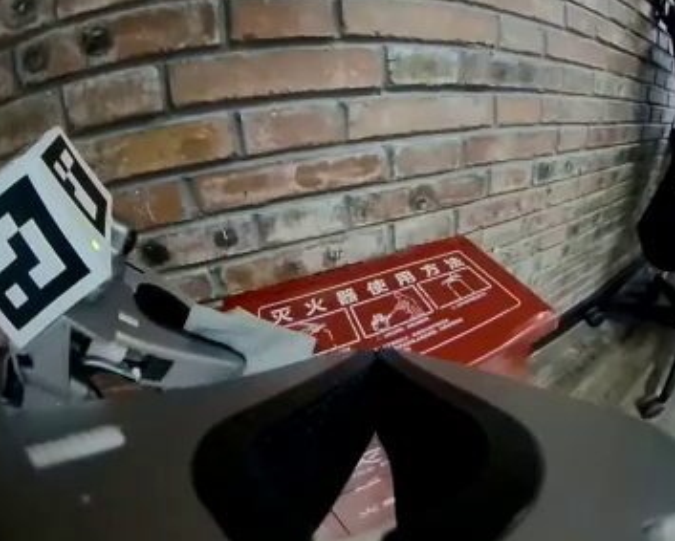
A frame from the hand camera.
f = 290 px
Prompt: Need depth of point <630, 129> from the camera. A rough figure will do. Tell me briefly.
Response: The camera sees point <630, 129> at a depth of 0.48 metres.

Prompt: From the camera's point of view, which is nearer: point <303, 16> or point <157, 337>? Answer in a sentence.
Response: Between point <303, 16> and point <157, 337>, the one more in the foreground is point <157, 337>.

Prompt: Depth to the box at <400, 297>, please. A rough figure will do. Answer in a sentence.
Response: The box at <400, 297> appears at a camera distance of 0.34 metres.

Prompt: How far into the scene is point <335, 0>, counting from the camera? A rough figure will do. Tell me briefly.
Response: The scene depth at point <335, 0> is 0.23 metres.

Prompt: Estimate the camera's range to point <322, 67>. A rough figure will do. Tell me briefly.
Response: The distance between the lens and point <322, 67> is 0.27 metres.

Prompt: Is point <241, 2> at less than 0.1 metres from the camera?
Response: no

